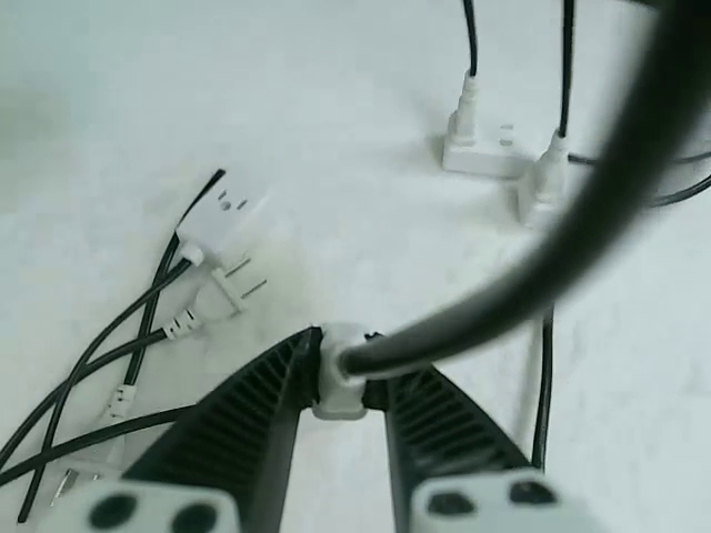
| the single socket at pixel x=228, y=214 → the white plug at pixel x=336, y=389 length | 14.6 cm |
| farthest of the single socket at pixel x=228, y=214 and the table at pixel x=112, y=90 | The table |
| the white plug at pixel x=336, y=389 observed depth | 12.1 cm |
| range to the point at x=308, y=182 | 28.0 cm |
